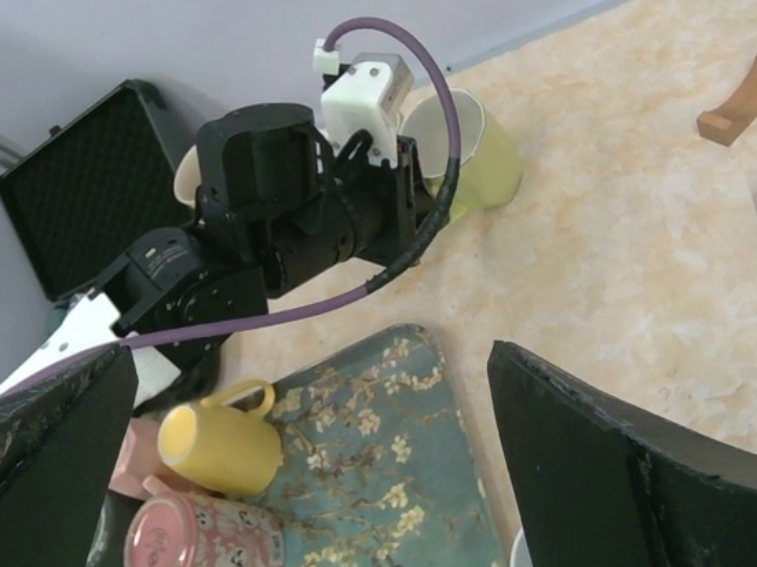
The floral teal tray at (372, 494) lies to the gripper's right.
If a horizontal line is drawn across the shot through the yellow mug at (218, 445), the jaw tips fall above it.
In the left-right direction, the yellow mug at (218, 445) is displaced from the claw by 4 in to the left.
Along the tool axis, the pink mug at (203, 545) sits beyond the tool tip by 2 in.
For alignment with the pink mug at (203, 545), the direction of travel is left.
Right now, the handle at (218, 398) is 17 in from the gripper tips.
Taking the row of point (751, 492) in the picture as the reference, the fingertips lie above it.
